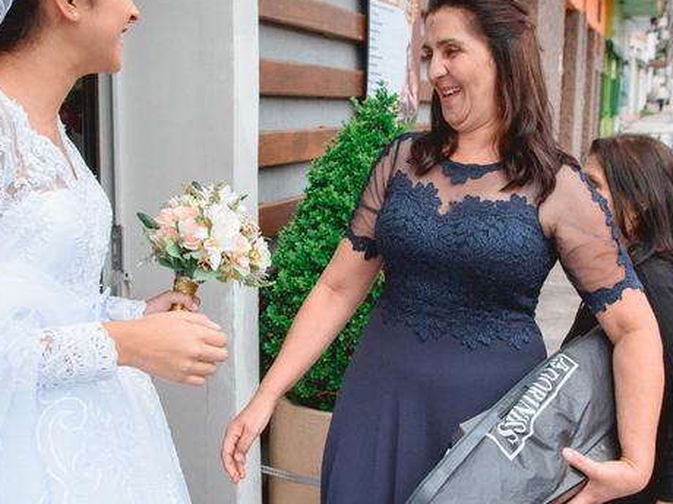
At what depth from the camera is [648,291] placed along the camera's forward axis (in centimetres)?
194

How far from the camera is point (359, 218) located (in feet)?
6.85

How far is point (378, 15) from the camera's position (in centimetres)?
417

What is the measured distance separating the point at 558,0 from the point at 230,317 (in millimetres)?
9934

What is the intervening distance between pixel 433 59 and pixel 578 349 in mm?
761

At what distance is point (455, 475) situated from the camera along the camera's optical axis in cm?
160

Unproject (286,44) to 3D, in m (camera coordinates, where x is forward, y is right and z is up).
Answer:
(3.28, -0.21, 0.86)

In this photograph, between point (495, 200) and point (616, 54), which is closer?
point (495, 200)

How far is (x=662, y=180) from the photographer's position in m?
2.09

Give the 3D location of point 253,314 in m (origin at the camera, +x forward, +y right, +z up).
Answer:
(2.86, -0.29, -0.22)

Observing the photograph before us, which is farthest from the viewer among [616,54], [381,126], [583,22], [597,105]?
[616,54]

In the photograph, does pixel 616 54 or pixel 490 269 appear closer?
pixel 490 269

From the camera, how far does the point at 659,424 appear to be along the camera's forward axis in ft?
6.24

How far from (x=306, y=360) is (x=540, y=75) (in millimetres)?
930

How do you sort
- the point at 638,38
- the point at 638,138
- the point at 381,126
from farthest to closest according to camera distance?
1. the point at 638,38
2. the point at 381,126
3. the point at 638,138

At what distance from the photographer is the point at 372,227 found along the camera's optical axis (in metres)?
2.06

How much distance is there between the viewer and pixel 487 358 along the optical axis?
185cm

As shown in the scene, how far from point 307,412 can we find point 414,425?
3.21ft

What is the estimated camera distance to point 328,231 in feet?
9.07

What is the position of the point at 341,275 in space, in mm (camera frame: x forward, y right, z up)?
(2113, 14, -61)

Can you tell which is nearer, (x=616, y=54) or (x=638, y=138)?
(x=638, y=138)

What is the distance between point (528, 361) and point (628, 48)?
140ft

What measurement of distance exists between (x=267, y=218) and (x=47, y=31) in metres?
1.72
